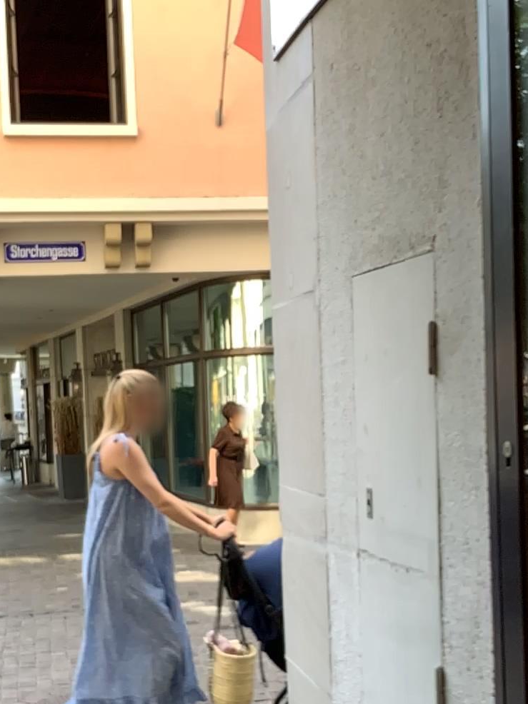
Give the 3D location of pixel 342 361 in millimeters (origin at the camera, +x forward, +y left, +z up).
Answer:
(2373, -160, -21)

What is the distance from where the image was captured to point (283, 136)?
2727 millimetres

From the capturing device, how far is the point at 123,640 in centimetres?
466

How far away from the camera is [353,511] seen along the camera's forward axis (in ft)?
7.62

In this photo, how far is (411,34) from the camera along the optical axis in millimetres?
1974

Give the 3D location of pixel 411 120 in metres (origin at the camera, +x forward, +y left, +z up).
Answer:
(1.98, -0.25, 0.38)

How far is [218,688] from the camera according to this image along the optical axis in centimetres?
479

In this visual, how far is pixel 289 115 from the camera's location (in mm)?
2678

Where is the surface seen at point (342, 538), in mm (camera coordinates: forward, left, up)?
(2376, -164, -387)

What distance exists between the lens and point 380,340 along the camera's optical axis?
2.16m

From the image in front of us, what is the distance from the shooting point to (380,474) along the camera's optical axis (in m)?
2.16

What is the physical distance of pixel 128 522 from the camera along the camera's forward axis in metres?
4.64
